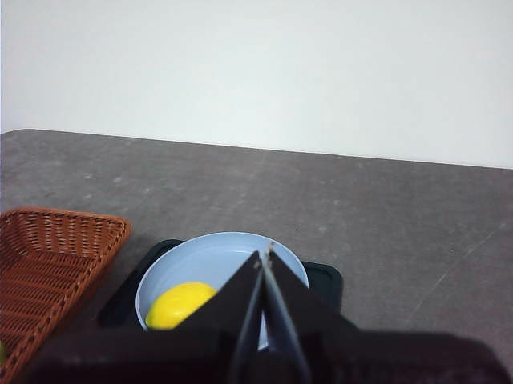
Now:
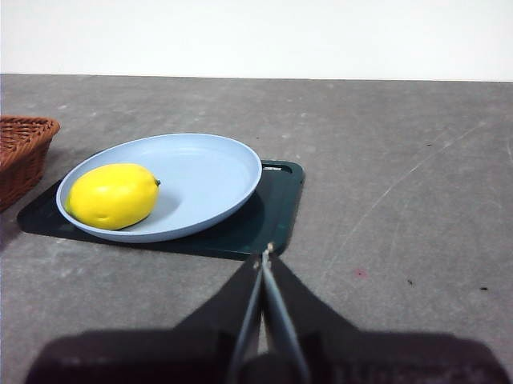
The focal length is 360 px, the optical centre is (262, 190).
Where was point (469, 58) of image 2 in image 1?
[490, 148]
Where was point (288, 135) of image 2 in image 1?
[325, 228]
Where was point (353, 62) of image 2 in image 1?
[381, 144]
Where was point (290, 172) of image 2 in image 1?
[330, 278]
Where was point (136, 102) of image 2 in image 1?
[183, 176]
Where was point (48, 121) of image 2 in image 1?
[122, 223]
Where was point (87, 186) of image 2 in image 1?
[168, 308]
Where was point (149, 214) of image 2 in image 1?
hidden
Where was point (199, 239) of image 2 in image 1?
hidden
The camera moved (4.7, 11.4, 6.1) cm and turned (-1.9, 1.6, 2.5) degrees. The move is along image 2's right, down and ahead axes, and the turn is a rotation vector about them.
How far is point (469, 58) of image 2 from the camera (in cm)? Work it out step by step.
In image 1: (490, 148)
Lens distortion: small
Corrected for the turn = (490, 148) rotated by (1.9, -1.6, -2.5) degrees = (475, 127)
Shift in y = 127 − 58 = 69 px
Pixels from centre = 127 − 190 = -63 px
Depth = (focal length × move down − pixels from centre × move ahead) / shift = (360 × 11.4 − (-63) × 6.1) / 69 = (4104 − (-384.3)) / 69 = 4488.3 / 69 = 65.0 cm
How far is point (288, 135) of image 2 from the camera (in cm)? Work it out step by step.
In image 1: (325, 228)
Lens distortion: small
Corrected for the turn = (325, 228) rotated by (1.9, -1.6, -2.5) degrees = (316, 213)
Shift in y = 213 − 135 = 78 px
Pixels from centre = 213 − 190 = 23 px
Depth = (focal length × move down − pixels from centre × move ahead) / shift = (360 × 11.4 − 23 × 6.1) / 78 = (4104 − 140.3) / 78 = 3963.7 / 78 = 50.8 cm
